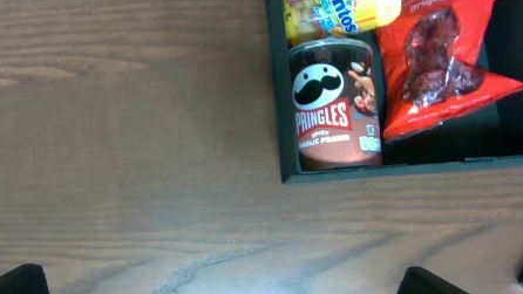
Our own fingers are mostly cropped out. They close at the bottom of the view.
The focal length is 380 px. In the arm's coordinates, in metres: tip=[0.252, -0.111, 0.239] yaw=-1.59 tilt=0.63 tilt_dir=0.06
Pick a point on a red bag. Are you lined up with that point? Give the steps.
Red bag: at (445, 52)
Going straight down, the gripper lands at: (232, 236)
Gap right in the image ~ 0.171 m
Gap up in the image ~ 0.149 m
Image right, in the arm's axes = (cos(yaw), sin(yaw)) = (cos(-1.59), sin(-1.59)) = (-0.019, -1.000)
Image up, in the arm's axes = (-sin(yaw), cos(yaw)) = (1.000, -0.019)
Move = gap right * image right + gap up * image up = 0.171 * (-0.019, -1.000) + 0.149 * (1.000, -0.019) = (0.146, -0.174) m
Target = tip + move = (0.252, -0.111) + (0.146, -0.174) = (0.398, -0.285) m
Length of the move = sqrt(0.146**2 + (-0.174)**2) = 0.227 m
Lined up (within 0.02 m)? 0.227 >= 0.02, so no
